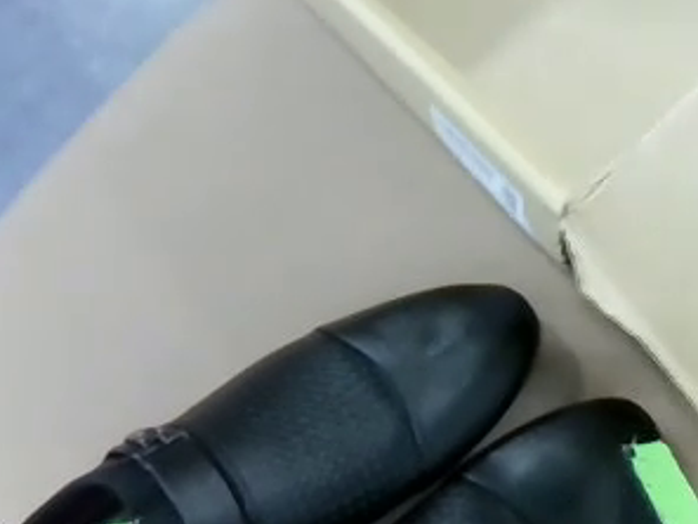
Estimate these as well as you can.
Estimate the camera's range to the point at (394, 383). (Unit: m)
around 0.346 meters
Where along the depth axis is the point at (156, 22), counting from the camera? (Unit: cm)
around 150.8 centimeters
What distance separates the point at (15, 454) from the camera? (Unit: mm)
around 438 millimeters
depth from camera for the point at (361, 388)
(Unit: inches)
around 13.6 inches
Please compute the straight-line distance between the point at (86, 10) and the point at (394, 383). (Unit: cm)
around 143.3 centimeters
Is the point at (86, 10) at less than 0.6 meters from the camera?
nope
